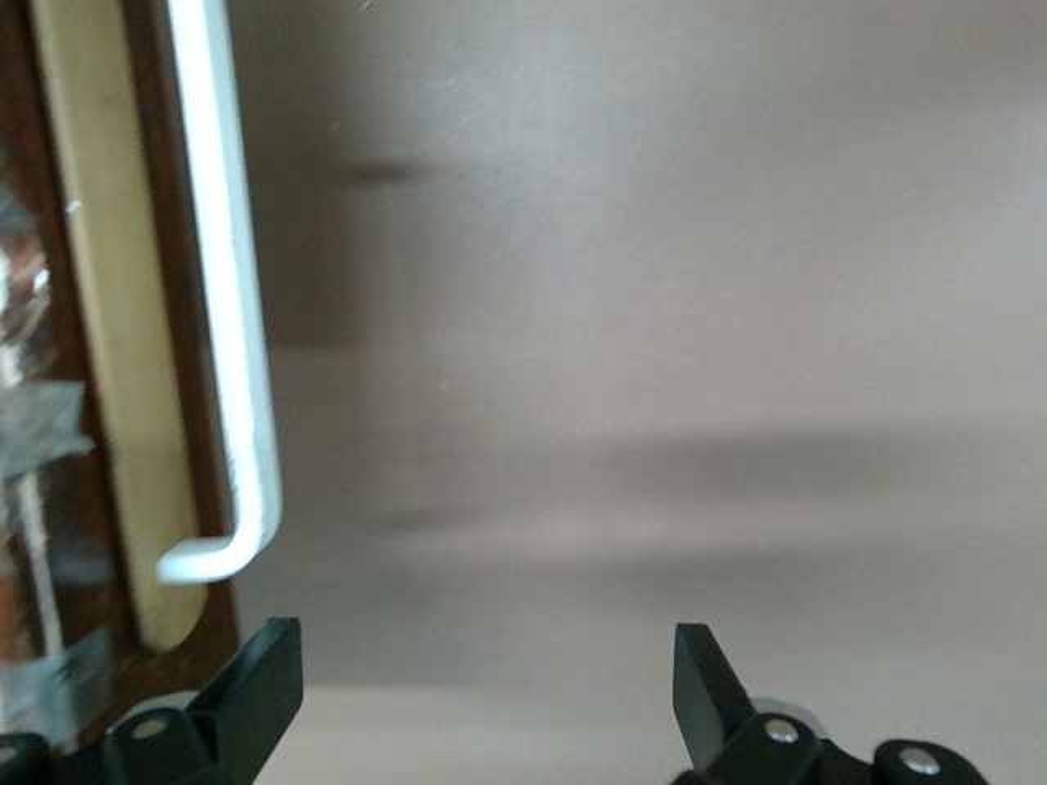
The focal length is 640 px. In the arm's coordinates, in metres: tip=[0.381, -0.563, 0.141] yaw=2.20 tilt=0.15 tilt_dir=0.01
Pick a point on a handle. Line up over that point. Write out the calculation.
Handle: pixel (229, 311)
Going straight down, the gripper lands at: (535, 458)
Offset right in the image ≈ -0.066 m
Offset up in the image ≈ 0.085 m
Image right, in the arm's axes = (cos(yaw), sin(yaw)) = (cos(2.20), sin(2.20)) = (-0.589, 0.808)
Image up, in the arm's axes = (-sin(yaw), cos(yaw)) = (-0.808, -0.589)
Move = offset right × image right + offset up × image up = -0.066 × (-0.589, 0.808) + 0.085 × (-0.808, -0.589) = (-0.030, -0.103) m
New position = tip + move = (0.381, -0.563) + (-0.030, -0.103) = (0.351, -0.666) m
Length of the move = √((-0.030)² + (-0.103)²) = 0.107 m
Lined up to begin with (within 0.02 m)? 0.107 ≥ 0.02, so no
